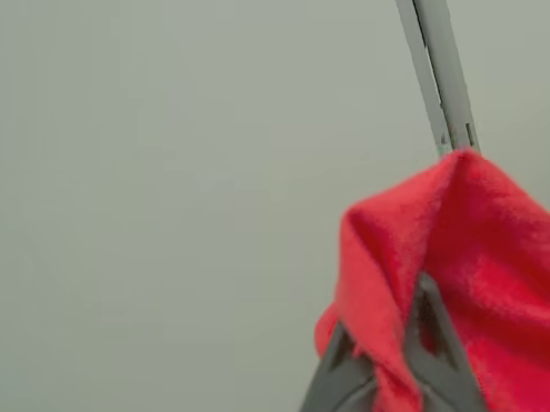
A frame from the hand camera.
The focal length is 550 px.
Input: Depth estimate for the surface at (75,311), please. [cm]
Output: About 48.5 cm
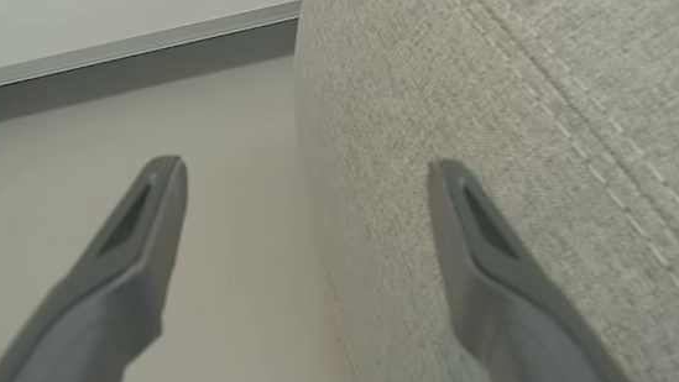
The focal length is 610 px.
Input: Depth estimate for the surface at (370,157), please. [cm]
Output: About 18.2 cm
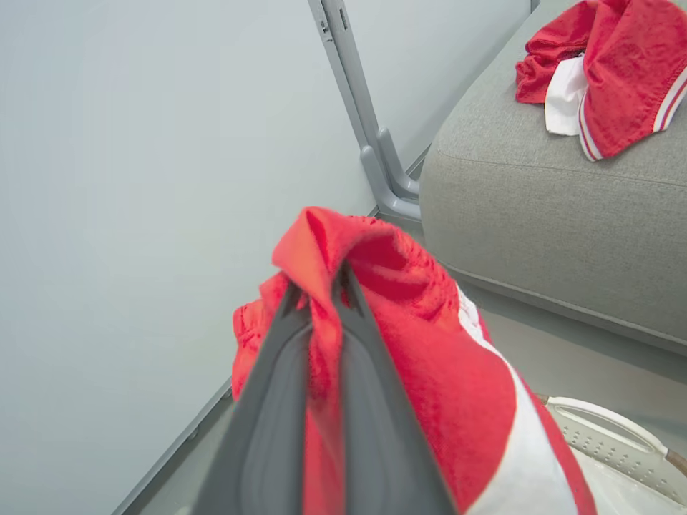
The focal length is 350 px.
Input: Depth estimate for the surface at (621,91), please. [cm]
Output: About 35.8 cm
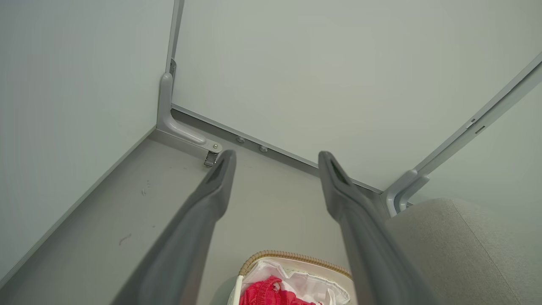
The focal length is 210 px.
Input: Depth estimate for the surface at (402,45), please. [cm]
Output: About 52.0 cm
